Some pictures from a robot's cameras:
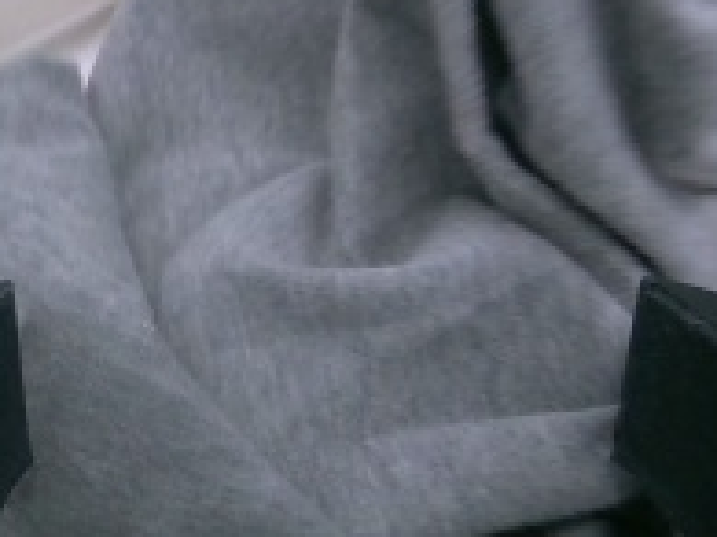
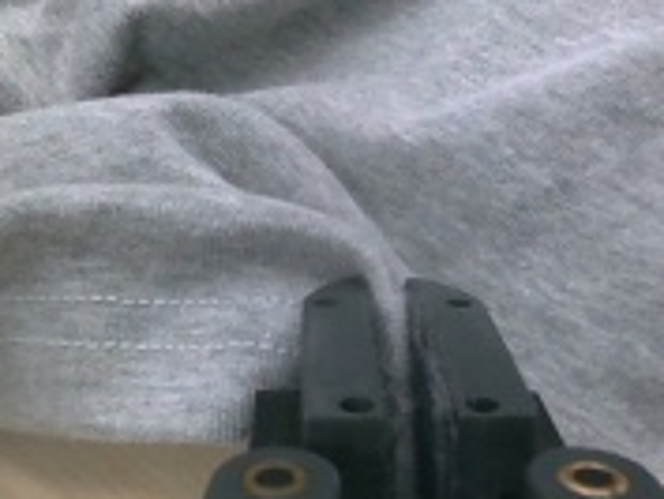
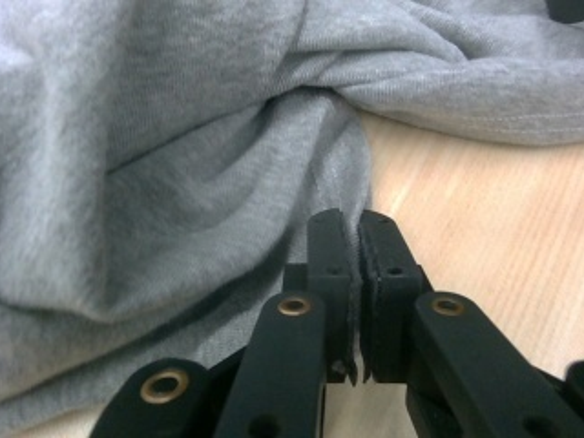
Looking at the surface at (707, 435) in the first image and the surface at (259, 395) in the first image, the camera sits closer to the surface at (707, 435) in the first image.
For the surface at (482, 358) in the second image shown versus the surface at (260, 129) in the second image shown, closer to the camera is the surface at (482, 358) in the second image shown.
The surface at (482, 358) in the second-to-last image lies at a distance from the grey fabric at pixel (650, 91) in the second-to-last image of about 4.0 centimetres.
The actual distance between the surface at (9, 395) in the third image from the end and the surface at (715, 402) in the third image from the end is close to 7.8 centimetres.
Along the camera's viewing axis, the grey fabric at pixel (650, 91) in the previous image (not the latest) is 9.7 centimetres out.
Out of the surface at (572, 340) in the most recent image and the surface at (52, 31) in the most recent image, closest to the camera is the surface at (52, 31) in the most recent image.
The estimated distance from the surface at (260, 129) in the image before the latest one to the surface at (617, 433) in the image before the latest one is 5.8 centimetres.
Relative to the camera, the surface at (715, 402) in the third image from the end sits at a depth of 8.8 centimetres.
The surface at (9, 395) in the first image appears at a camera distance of 9.1 centimetres.
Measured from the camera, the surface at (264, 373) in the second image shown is 9.3 centimetres away.
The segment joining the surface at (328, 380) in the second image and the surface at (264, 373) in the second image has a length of 1.7 centimetres.
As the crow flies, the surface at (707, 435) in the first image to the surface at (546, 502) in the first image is 2.5 centimetres.
